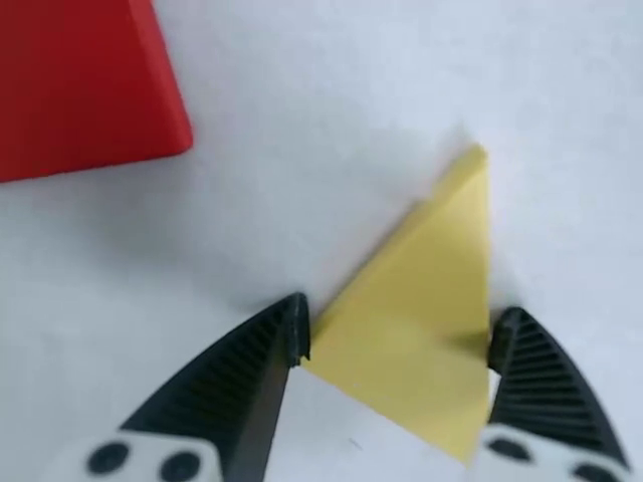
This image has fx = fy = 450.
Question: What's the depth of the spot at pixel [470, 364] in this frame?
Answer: around 0.134 m

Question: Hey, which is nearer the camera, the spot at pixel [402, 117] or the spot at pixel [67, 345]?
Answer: the spot at pixel [402, 117]

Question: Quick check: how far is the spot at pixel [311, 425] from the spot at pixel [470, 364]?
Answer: around 0.062 m

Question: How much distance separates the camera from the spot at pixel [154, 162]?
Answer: around 0.111 m

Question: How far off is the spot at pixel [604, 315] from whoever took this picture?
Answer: around 0.128 m

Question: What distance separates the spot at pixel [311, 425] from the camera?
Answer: around 0.160 m

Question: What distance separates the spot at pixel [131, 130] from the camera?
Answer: around 0.099 m

